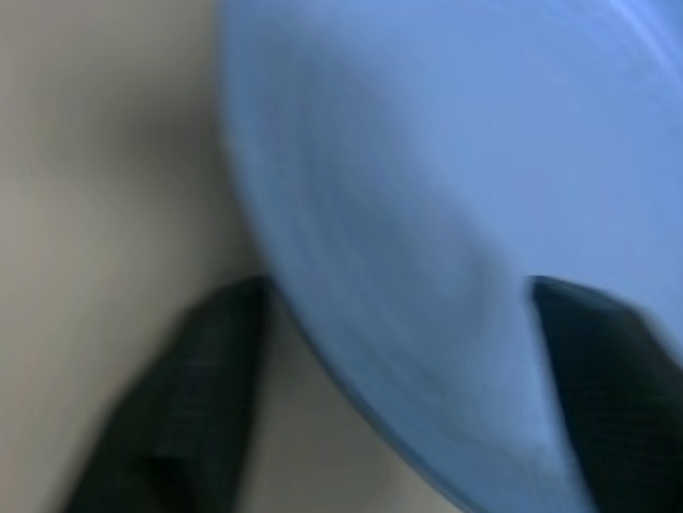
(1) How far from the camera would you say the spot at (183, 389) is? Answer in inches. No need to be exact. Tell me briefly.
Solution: The spot at (183, 389) lies at roughly 3 inches from the camera.
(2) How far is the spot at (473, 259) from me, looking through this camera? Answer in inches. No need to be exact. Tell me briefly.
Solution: Seen from the camera, the spot at (473, 259) lies at a depth of 5 inches.
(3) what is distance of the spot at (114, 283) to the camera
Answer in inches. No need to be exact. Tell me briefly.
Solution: From where the picture was taken, the spot at (114, 283) is about 3 inches away.
